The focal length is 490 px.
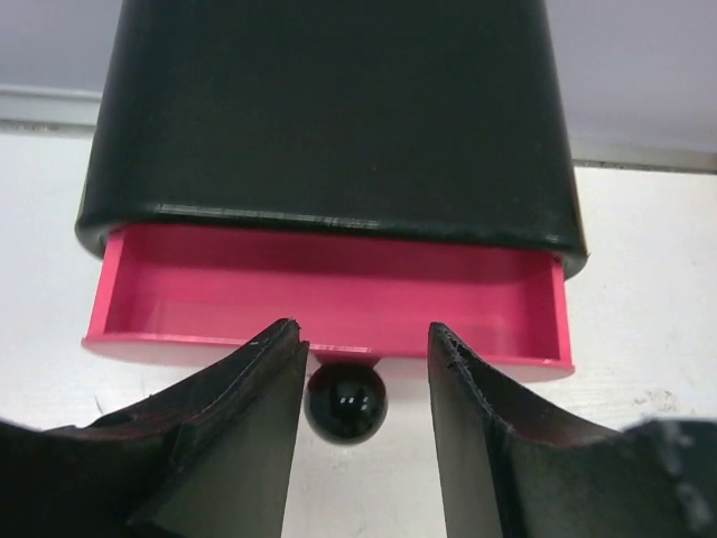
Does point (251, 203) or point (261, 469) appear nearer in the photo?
point (261, 469)

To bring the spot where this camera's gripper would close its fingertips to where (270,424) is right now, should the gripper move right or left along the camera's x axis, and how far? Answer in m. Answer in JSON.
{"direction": "left", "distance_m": 0.021}

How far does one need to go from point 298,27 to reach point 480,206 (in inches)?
3.83

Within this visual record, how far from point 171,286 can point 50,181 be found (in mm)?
216

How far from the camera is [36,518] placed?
4.2 centimetres

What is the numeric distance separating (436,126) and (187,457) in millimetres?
151

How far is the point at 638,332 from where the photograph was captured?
1.245 ft

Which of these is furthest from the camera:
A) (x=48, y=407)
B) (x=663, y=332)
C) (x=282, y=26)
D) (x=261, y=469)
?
(x=663, y=332)

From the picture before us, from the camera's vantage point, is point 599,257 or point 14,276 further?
point 599,257

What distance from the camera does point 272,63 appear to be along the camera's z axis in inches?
7.04

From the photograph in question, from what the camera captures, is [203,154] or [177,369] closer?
[203,154]

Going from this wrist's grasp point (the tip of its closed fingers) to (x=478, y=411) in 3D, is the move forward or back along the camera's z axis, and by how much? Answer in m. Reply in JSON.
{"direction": "back", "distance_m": 0.072}

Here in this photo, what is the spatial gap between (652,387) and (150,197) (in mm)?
381

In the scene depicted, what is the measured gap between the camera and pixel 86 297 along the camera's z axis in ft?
1.04

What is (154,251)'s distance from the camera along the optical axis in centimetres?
18.7

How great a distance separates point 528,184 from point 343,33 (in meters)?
0.09

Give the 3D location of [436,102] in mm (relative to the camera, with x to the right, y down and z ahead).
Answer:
(30, -64, 186)

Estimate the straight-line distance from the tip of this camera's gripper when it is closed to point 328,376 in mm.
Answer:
35

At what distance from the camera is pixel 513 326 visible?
0.20m

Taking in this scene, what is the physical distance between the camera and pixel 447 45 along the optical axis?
197 mm

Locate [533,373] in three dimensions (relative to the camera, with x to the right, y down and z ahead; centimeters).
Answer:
(6.7, 4.0, 18.1)

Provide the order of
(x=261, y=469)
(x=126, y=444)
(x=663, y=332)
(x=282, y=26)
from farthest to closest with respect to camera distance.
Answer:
(x=663, y=332), (x=282, y=26), (x=261, y=469), (x=126, y=444)

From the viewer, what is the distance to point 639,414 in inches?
14.01

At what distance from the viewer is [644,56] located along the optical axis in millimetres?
343

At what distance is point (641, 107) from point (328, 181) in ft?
1.17

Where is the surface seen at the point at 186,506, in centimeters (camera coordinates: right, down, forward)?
(-2.3, 3.2, 6.5)

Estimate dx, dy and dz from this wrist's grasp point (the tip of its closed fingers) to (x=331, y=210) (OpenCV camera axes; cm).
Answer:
(-1.0, -3.8, 1.4)
